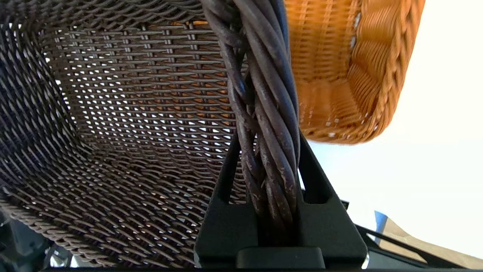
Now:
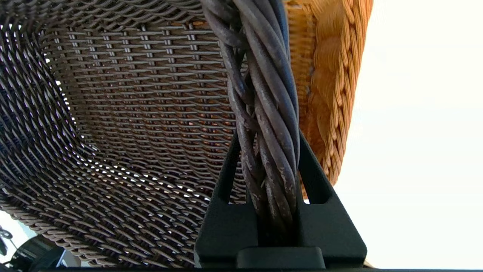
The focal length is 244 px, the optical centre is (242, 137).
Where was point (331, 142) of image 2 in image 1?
[389, 74]
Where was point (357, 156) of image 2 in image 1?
[393, 122]
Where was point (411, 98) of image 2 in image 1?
[455, 56]
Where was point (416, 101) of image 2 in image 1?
[461, 59]
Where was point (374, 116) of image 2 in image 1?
[413, 78]
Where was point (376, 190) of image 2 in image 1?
[411, 157]
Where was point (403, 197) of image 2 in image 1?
[441, 163]
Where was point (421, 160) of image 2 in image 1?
[463, 123]
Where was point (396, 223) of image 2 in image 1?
[432, 192]
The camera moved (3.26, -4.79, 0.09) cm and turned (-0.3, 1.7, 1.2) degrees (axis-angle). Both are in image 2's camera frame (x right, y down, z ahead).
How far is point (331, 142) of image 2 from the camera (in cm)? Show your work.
Same point in image 1: (389, 74)
Lens distortion: small
Corrected for the turn = (389, 74) rotated by (0.3, -1.7, -1.2) degrees = (378, 71)
Disparity in y = 71 - 142 = -71 px
Pixels from centre = 71 - 137 = -66 px
Depth = (focal length * move down - pixels from centre * move ahead) / disparity = (244 * (-4.79) - (-66) * 0.09) / (-71) = (-1168.76 - (-5.94)) / (-71) = -1162.82 / (-71) = 16.4 cm
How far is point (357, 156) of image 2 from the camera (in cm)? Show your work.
Same point in image 1: (393, 122)
Lens distortion: small
Corrected for the turn = (393, 122) rotated by (0.3, -1.7, -1.2) degrees = (383, 118)
Disparity in y = 118 - 156 = -38 px
Pixels from centre = 118 - 137 = -19 px
Depth = (focal length * move down - pixels from centre * move ahead) / disparity = (244 * (-4.79) - (-19) * 0.09) / (-38) = (-1168.76 - (-1.71)) / (-38) = -1167.05 / (-38) = 30.7 cm
